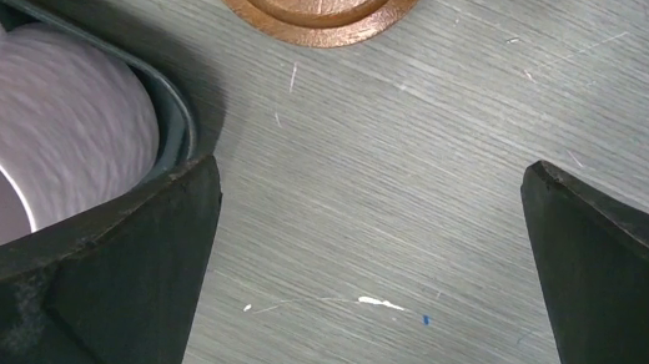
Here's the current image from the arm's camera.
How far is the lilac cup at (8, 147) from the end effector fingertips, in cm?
Around 15 cm
